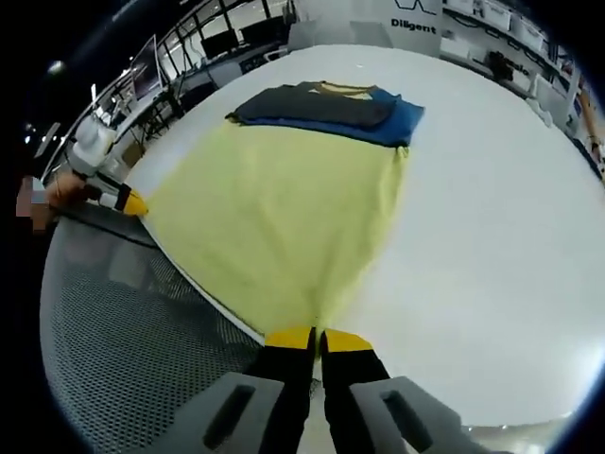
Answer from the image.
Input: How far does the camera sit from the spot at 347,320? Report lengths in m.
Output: It's about 0.140 m away.
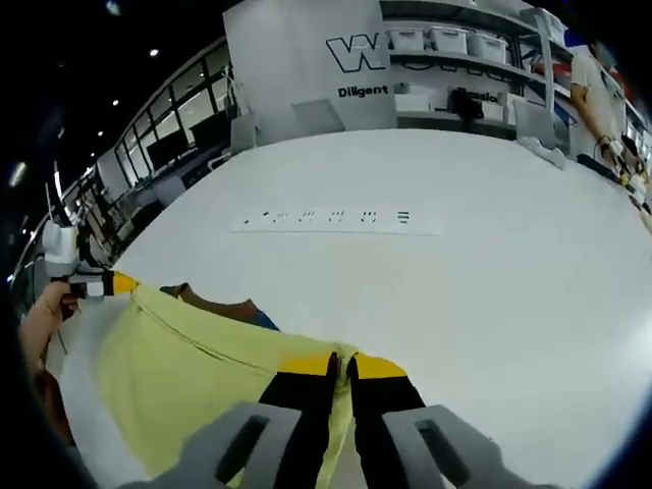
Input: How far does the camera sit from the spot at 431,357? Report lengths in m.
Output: It's about 0.127 m away.
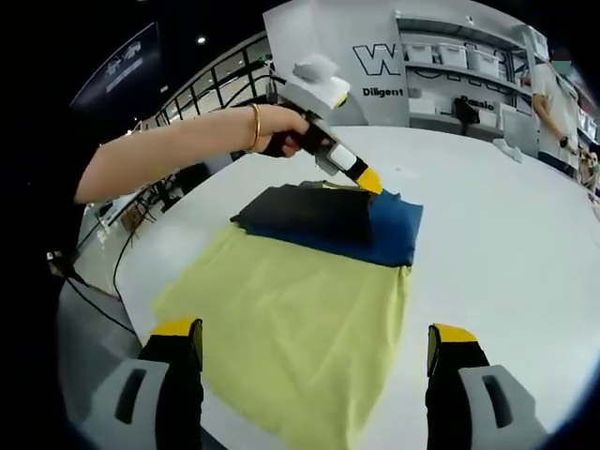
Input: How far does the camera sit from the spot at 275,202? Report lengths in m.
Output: It's about 0.410 m away.
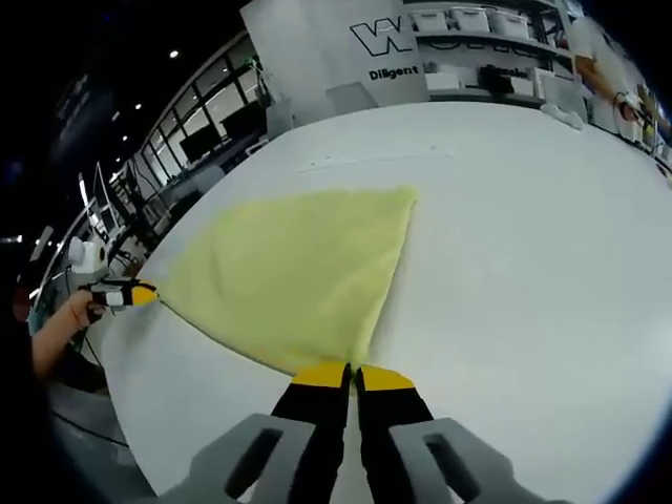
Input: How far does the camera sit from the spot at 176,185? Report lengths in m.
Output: It's about 1.992 m away.
